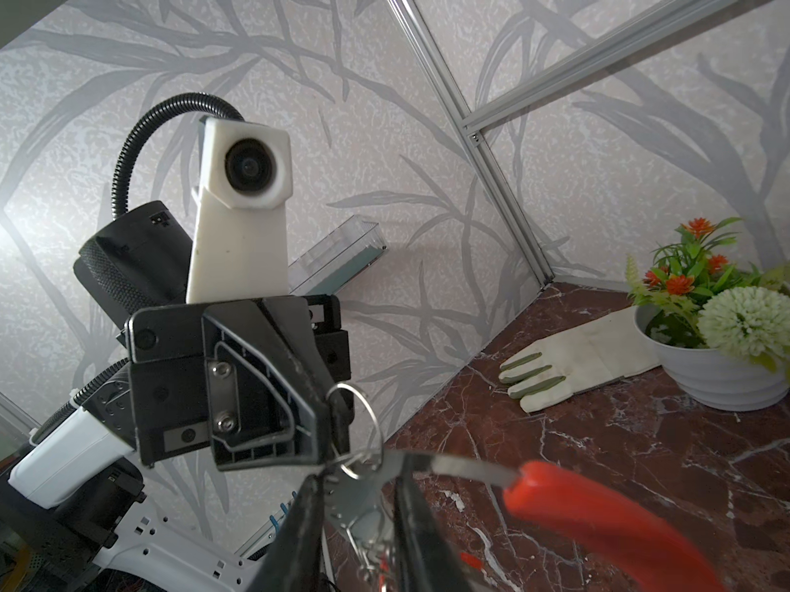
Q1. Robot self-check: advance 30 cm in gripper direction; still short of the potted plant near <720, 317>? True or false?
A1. false

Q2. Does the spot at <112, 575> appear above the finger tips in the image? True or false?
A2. false

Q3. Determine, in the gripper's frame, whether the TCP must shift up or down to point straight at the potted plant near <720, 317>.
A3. down

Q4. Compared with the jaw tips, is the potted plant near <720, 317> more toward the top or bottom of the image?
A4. top

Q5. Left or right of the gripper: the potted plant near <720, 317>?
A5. right

